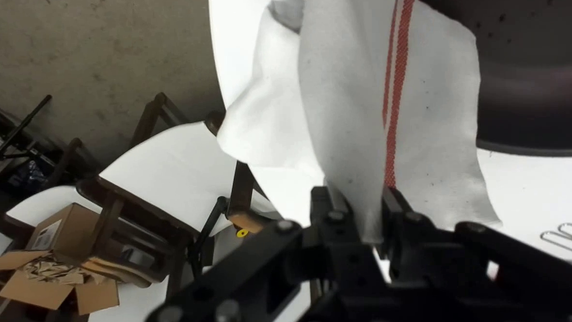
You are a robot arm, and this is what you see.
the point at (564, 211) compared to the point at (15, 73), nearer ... the point at (564, 211)
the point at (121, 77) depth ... 1.335 meters
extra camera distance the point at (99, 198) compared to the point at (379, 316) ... 1.033 meters
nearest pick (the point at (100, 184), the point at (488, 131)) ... the point at (488, 131)
